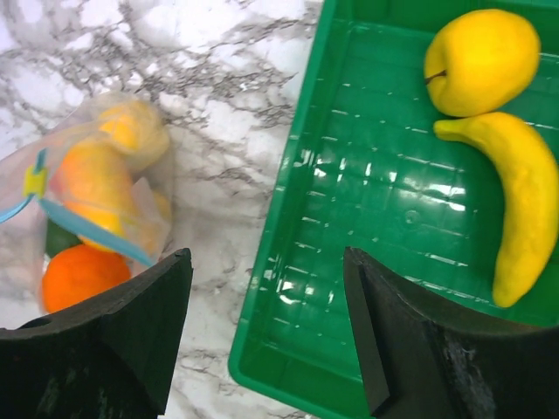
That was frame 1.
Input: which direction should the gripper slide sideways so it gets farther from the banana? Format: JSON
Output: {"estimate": "left"}
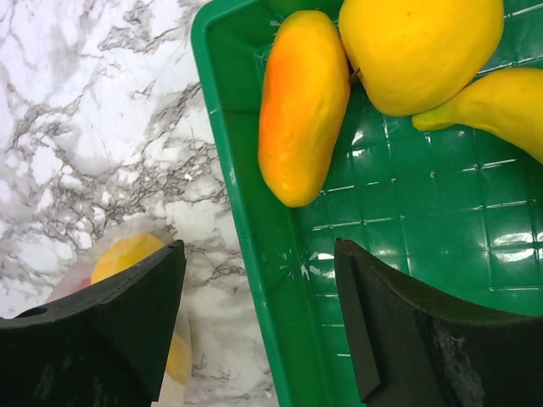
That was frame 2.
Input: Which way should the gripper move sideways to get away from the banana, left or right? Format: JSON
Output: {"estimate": "left"}
